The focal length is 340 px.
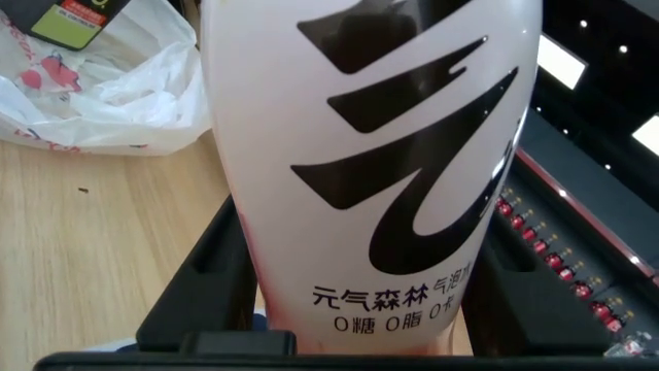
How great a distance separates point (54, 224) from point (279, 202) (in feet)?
0.680

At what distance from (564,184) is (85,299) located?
88.92 inches

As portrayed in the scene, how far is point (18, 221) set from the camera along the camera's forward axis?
0.609ft

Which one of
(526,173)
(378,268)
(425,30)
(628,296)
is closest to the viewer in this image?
(425,30)

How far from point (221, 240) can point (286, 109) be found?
50 millimetres

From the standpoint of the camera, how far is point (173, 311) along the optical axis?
0.231 feet

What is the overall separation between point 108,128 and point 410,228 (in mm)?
216

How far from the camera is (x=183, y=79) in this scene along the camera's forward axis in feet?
1.095

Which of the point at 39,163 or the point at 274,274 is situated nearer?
the point at 274,274

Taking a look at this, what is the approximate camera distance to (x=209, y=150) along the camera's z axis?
0.467m

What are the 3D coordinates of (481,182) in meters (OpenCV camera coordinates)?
(0.030, 0.000, 0.066)

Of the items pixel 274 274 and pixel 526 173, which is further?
pixel 526 173

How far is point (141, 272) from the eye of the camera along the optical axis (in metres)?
0.231

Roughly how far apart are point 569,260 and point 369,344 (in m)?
1.957

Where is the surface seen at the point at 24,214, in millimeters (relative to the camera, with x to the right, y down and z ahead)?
(-173, 17, 191)

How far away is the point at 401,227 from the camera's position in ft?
0.216

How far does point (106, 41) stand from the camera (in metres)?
0.376

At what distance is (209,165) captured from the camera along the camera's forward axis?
43.7 cm

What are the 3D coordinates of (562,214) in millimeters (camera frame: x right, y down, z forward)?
(1228, 159, 1777)

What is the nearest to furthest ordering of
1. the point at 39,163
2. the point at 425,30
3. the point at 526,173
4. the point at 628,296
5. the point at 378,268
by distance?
the point at 425,30
the point at 378,268
the point at 39,163
the point at 628,296
the point at 526,173

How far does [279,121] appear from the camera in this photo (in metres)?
0.057

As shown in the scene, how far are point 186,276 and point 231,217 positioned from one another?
0.076ft
